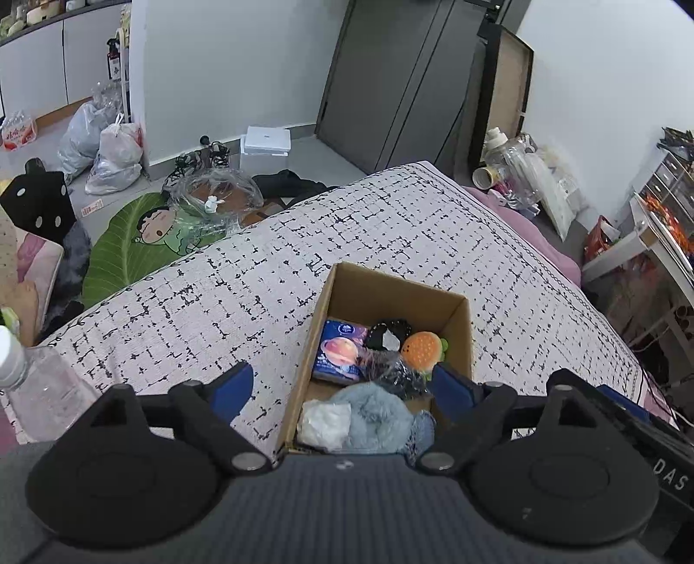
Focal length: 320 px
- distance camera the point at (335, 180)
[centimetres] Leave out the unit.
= 140.7
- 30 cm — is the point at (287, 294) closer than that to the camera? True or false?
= False
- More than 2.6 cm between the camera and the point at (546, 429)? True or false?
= True
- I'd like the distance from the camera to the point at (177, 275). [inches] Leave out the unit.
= 14.8
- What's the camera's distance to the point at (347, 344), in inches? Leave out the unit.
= 13.8
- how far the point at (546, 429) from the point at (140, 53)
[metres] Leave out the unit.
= 1.319
